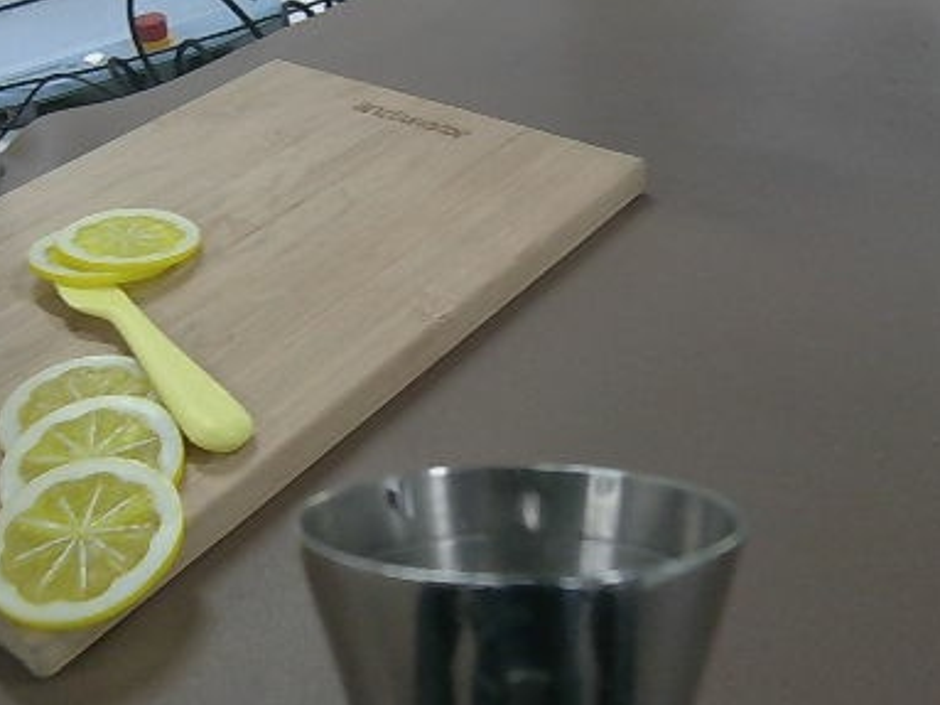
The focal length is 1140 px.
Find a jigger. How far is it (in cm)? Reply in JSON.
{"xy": [516, 617], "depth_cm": 10.0}
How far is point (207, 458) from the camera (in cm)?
36.7
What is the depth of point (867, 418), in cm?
38.5
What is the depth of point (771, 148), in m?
0.55
